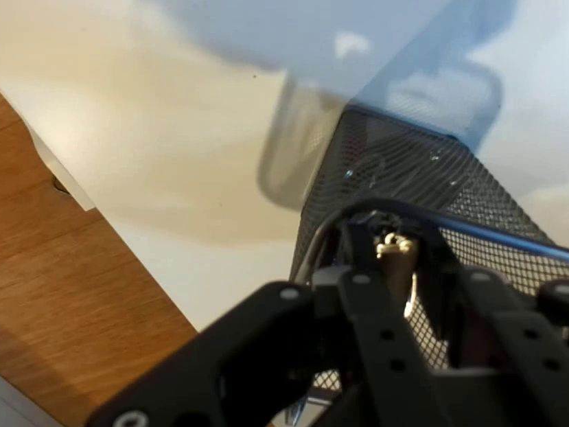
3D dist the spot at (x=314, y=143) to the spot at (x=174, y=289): 137 millimeters.
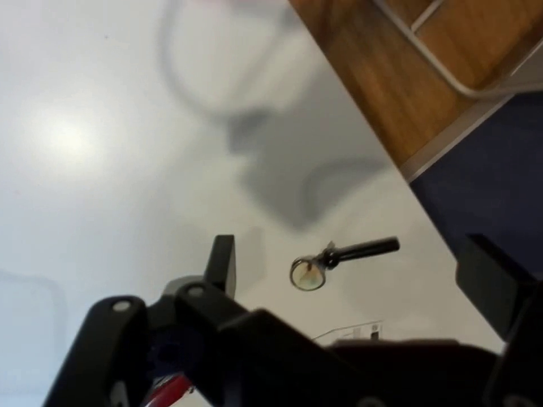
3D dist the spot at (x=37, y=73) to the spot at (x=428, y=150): 1121 millimeters.
